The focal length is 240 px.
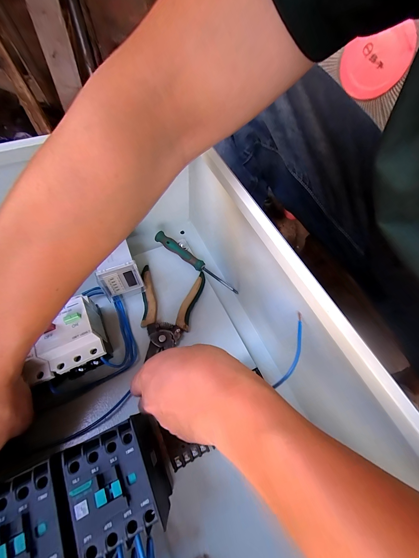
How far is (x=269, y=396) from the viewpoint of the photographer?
0.499ft

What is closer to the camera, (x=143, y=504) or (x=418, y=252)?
(x=143, y=504)

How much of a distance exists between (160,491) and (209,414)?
0.14m

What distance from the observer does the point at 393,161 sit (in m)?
0.19

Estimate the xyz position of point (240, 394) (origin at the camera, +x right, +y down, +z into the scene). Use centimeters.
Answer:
(2.0, 7.7, 15.9)

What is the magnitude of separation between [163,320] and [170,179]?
19.9cm

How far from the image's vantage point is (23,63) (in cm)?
74.4

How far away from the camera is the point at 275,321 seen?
346 mm

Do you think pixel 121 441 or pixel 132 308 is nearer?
pixel 121 441

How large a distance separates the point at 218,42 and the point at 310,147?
0.20m

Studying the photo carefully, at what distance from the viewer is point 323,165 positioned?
0.30m

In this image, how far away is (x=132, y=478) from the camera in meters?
0.18

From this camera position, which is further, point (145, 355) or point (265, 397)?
point (145, 355)

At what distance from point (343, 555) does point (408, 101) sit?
0.804 ft

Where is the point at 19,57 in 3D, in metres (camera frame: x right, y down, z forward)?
(-0.574, -0.668, 0.721)

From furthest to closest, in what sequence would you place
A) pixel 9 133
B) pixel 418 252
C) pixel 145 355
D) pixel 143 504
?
pixel 9 133 → pixel 145 355 → pixel 418 252 → pixel 143 504

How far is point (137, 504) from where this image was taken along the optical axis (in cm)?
17.6

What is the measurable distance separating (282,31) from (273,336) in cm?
30.3

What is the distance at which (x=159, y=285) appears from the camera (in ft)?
1.17

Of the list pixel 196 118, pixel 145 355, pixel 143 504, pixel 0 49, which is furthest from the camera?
pixel 0 49

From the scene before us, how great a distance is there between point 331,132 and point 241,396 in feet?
1.06

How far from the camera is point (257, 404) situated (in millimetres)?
150

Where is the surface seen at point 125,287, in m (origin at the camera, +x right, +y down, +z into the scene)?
(-0.115, 0.012, 0.330)
